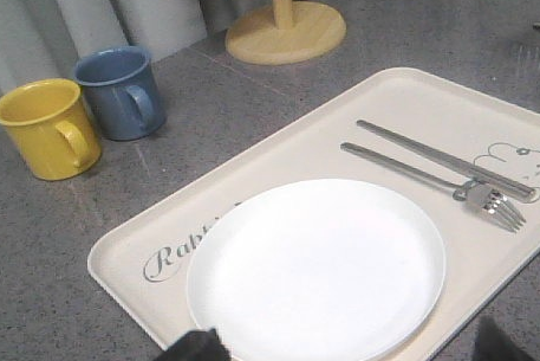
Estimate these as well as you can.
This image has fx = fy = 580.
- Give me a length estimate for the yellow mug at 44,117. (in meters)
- about 0.09 m
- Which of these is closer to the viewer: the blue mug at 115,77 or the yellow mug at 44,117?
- the yellow mug
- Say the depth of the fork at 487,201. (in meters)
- about 0.45 m
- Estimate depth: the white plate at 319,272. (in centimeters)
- about 43 cm
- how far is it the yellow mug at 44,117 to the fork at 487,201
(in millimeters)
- about 378 mm
